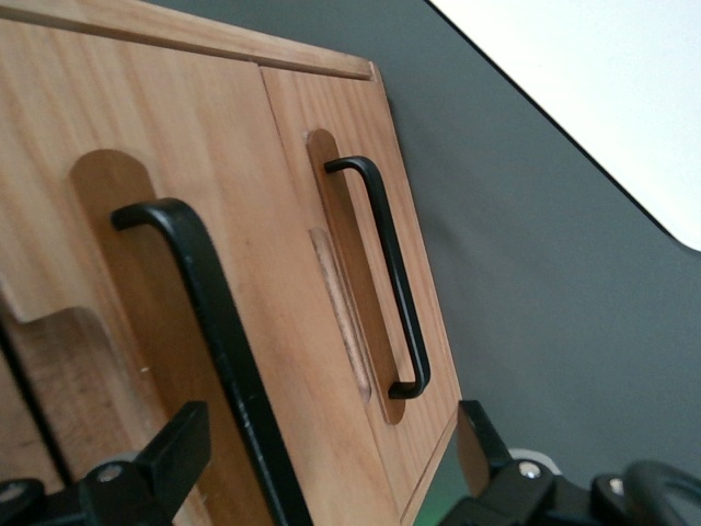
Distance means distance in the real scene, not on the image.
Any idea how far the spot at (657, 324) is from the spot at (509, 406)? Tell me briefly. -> Around 14.8 centimeters.
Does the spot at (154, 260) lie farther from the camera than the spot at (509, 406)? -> no
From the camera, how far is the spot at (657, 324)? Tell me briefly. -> That's 32.3 centimeters.
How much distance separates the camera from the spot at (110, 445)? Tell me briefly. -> Approximately 13.8 centimeters.
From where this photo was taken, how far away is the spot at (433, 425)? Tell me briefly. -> 36.1 centimeters.
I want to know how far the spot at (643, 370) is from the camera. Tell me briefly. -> Roughly 33.8 centimeters from the viewpoint.
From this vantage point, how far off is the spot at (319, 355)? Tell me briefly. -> Maybe 23.9 centimeters.
